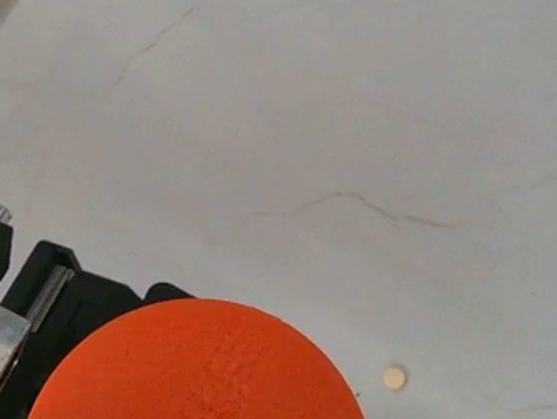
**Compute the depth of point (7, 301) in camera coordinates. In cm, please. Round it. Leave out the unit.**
17

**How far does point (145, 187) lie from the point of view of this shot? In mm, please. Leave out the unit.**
466

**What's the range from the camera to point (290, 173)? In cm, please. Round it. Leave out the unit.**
43

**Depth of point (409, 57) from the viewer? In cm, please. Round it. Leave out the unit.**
42

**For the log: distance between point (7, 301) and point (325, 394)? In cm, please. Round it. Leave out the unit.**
12

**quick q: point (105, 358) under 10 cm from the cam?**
Yes.

